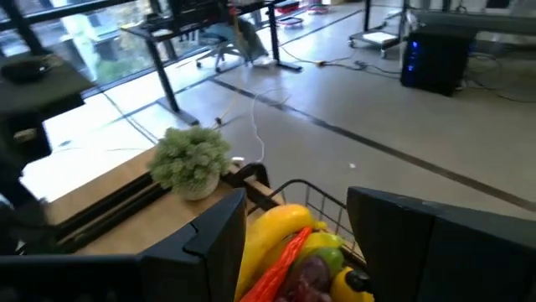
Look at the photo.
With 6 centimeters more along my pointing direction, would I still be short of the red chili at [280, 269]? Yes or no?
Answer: yes
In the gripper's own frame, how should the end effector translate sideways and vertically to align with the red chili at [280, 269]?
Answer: left by 0.4 centimeters; down by 17.1 centimeters
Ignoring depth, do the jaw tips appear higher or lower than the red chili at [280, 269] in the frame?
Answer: higher
